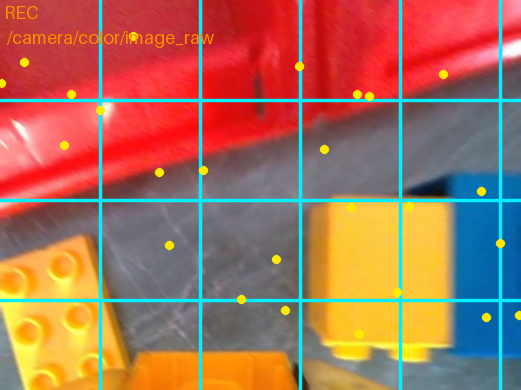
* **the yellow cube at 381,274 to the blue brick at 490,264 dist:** 2.8 cm
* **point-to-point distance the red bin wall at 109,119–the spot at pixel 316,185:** 7.3 cm
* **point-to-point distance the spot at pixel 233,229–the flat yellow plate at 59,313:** 6.0 cm
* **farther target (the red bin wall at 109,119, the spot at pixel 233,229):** the spot at pixel 233,229
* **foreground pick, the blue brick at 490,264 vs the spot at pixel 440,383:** the blue brick at 490,264
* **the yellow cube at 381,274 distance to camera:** 12.7 cm
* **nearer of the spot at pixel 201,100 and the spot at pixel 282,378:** the spot at pixel 282,378
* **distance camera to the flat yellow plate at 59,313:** 14.0 cm
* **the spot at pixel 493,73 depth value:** 16.9 cm
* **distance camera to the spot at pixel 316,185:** 16.0 cm
